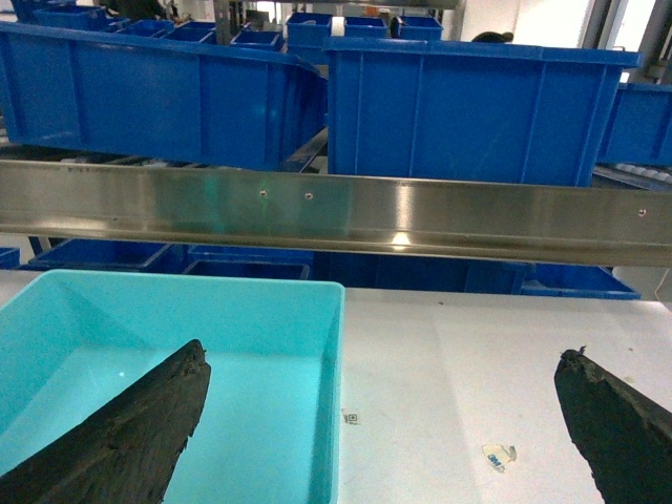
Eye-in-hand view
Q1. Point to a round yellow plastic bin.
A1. round yellow plastic bin not visible

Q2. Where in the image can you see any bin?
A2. (264, 348)

